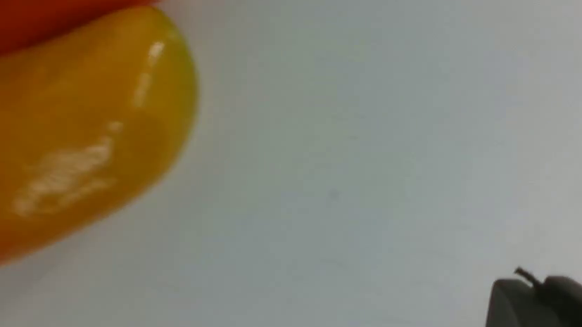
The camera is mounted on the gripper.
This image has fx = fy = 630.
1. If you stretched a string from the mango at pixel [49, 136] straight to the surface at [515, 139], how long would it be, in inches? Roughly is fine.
about 7 inches
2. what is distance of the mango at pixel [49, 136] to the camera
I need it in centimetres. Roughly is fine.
about 20 centimetres
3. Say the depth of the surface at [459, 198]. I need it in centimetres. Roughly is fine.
about 27 centimetres
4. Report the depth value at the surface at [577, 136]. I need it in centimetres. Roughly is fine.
about 27 centimetres
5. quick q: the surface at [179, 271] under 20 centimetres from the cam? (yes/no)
no
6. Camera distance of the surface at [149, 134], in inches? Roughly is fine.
about 9 inches
